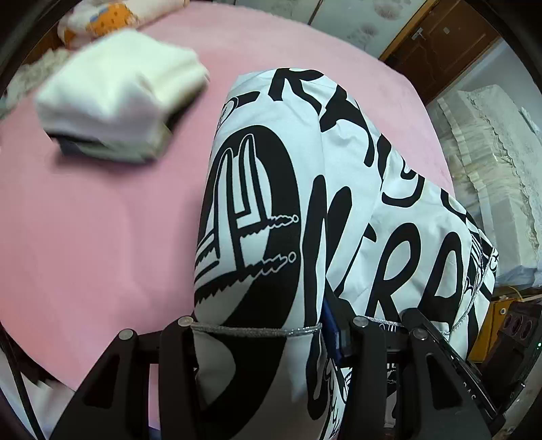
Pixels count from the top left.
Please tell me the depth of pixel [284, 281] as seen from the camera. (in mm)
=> Around 75 millimetres.
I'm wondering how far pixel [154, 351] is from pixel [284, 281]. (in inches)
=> Looks like 2.3 inches.
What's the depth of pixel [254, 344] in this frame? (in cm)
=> Its depth is about 6.5 centimetres.
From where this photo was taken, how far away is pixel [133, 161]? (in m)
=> Around 0.318 metres.
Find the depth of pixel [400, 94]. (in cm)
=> Its depth is about 86.4 centimetres.
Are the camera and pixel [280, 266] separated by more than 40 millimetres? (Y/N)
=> Y
